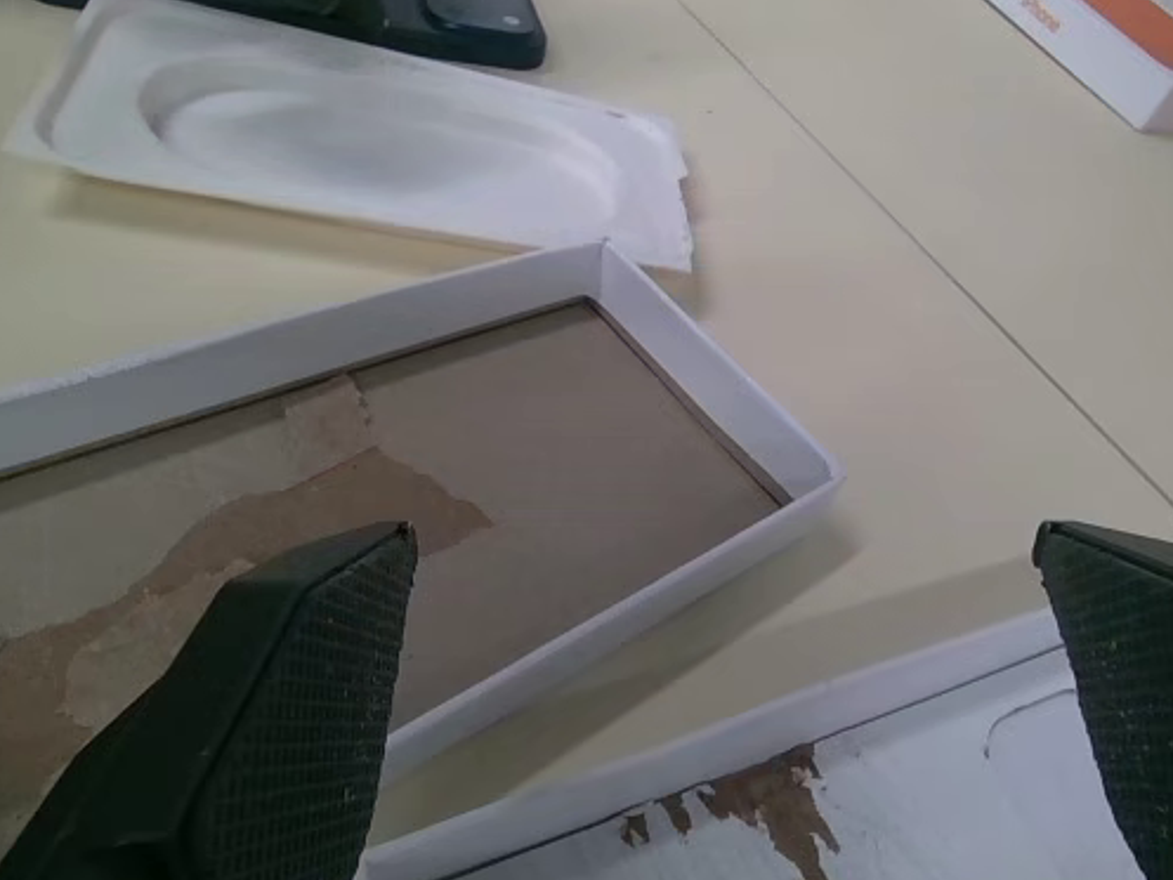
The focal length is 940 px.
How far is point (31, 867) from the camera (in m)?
0.053
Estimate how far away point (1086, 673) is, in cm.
9.2
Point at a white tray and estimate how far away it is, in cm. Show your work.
Location: (173, 95)
Opposite edges: (55, 70), (686, 213)
Apparent span = sqrt((686 - 55)^2 + (213 - 70)^2) = 647 px
Real span: about 18.2 cm
Distance from the camera = focal length * real span / apparent span = 940 * 18.2 / 647 = 26.4 cm
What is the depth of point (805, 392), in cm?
26.4
